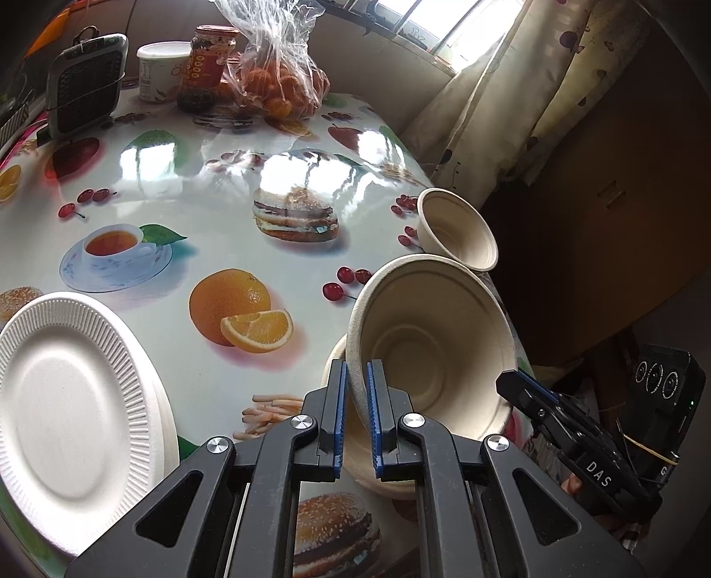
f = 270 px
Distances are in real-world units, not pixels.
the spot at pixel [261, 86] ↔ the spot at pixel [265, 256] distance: 29.5 cm
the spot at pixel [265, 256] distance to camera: 22.8 cm
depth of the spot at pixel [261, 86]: 30.0 cm
